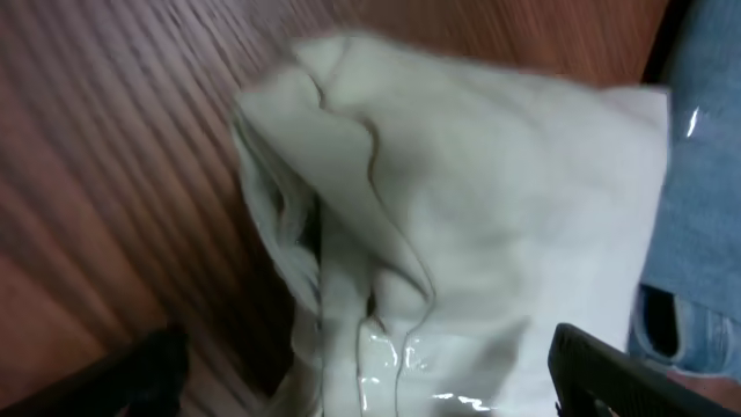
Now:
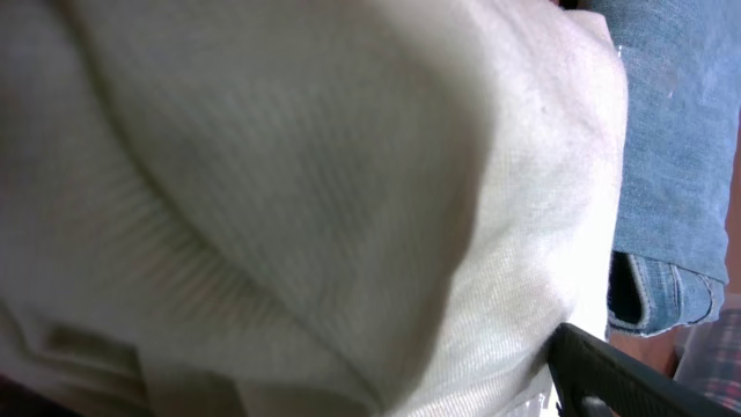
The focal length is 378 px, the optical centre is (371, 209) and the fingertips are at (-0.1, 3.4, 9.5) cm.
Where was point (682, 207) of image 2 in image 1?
out of view
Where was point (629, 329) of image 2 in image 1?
[661, 361]
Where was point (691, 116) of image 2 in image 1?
out of view
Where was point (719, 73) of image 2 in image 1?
out of view
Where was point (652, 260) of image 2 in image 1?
[700, 306]
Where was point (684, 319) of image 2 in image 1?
[732, 371]
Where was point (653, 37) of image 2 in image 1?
[731, 106]
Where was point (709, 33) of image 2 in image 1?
out of view
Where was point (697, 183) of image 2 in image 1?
out of view
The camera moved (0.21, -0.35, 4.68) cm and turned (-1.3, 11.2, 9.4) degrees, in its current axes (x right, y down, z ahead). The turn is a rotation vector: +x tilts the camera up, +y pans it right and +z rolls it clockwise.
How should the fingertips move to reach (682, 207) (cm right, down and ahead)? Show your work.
In image 1: out of view, so can't triangulate
Estimated depth ≈ 19.0 cm
Right of the camera ≈ 15.9 cm
Down from the camera ≈ -0.1 cm
Offset = (right, down, depth) - fingertips = (15.9, -0.1, 19.0) - (-0.1, 3.4, 9.5) = (16.0, -3.5, 9.5) cm
Would closing now pinch that exact spot? no
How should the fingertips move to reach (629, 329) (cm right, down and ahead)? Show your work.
In image 1: (661, 361)
Lens distortion: small
With the camera's turn undone = (661, 361) rotated by (1.3, -11.2, -9.4) degrees = (573, 296)
Disparity in x = 573 - 629 = -56 px
Pixels from centre = 573 - 371 = 202 px
Depth = (focal length × move right - pixels from centre × move ahead) / disparity = (378 × 0.21 - 202 × 4.68) / (-56) = (79.38 - 945.36) / (-56) = -865.98 / (-56) = 15.5 cm
Right of the camera = (x - centre x) × depth / focal length = (629 - 371) × 15.5 / 378 = 10.6 cm
Down from the camera = (y - centre y) × depth / focal length = (329 - 209) × 15.5 / 378 = 4.9 cm
Offset = (right, down, depth) - fingertips = (10.6, 4.9, 15.5) - (-0.1, 3.4, 9.5) = (10.7, 1.5, 6.0) cm
Would closing now pinch that exact spot? no
